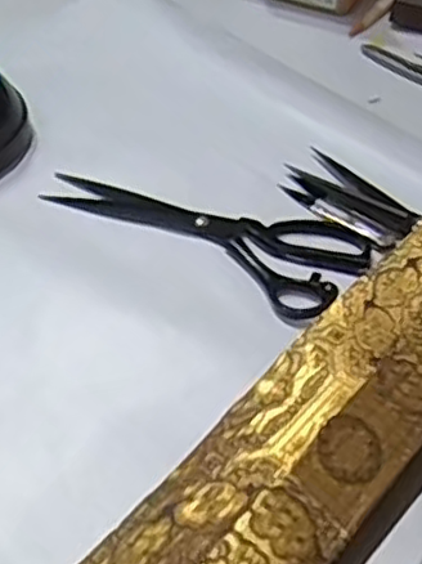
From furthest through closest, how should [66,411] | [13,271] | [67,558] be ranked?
[13,271]
[66,411]
[67,558]

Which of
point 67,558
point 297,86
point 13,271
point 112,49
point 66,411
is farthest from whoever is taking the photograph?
point 112,49

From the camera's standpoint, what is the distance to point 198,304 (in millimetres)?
537

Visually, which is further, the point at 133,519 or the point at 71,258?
the point at 71,258

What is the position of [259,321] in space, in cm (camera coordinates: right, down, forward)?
(3.2, 2.5, 52.6)

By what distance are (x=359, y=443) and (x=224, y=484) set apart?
0.109 ft

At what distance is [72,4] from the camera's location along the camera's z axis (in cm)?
78.9

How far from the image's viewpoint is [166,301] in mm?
539

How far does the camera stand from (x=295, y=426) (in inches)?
7.69

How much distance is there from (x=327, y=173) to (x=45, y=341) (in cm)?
24.1

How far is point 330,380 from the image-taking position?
8.02 inches

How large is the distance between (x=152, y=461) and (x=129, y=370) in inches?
2.57

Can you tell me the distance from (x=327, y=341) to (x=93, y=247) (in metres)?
0.371

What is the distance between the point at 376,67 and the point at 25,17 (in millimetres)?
352

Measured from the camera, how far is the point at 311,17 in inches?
29.93

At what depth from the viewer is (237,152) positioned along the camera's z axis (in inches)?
24.99

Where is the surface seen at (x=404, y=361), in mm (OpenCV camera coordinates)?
(50, 20, 207)

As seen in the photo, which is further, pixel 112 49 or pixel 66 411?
pixel 112 49

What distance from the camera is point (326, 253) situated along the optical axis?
1.809 feet

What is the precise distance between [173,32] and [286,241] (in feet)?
0.893

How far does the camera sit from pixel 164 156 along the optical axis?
640 millimetres

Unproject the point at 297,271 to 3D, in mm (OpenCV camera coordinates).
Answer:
(59, -8, 543)

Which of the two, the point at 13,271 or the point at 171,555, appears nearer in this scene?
the point at 171,555
